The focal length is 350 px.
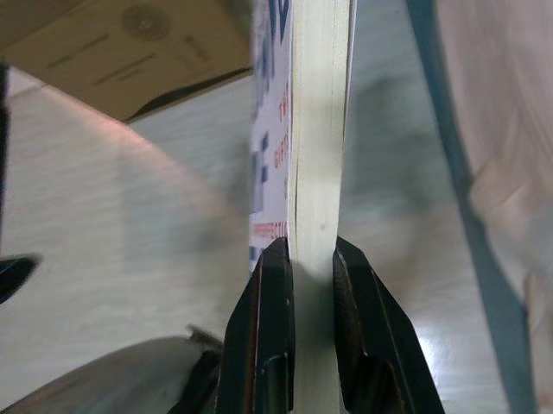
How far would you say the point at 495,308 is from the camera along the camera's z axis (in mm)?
554

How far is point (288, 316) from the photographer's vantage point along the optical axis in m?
0.071

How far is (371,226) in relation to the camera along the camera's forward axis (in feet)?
2.159

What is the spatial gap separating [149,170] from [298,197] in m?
0.882

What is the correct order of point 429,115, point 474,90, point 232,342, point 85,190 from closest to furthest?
point 232,342
point 474,90
point 429,115
point 85,190

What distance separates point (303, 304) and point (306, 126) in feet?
0.147

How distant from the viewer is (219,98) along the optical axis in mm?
898

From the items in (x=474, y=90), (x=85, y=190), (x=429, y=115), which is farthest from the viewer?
(x=85, y=190)

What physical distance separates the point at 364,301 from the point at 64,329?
100.2cm

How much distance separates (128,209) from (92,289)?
215mm

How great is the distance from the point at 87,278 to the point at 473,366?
85.6cm

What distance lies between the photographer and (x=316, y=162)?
3.44 inches

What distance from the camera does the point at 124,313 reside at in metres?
0.813

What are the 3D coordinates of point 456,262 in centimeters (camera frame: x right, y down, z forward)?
(30.8, 10.4, 59.2)

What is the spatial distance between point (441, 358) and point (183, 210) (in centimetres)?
61.0

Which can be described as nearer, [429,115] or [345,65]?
[345,65]

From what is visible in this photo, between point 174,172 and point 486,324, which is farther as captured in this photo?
point 174,172

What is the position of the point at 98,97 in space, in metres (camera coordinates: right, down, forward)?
(-0.429, -0.254, 0.840)

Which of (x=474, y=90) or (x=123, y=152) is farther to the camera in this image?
(x=123, y=152)

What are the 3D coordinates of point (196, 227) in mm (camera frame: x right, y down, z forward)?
(-186, 59, 815)

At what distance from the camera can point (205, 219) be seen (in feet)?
2.673

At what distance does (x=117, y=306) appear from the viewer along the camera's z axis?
824 mm

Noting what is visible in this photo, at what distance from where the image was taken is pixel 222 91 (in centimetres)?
89.7
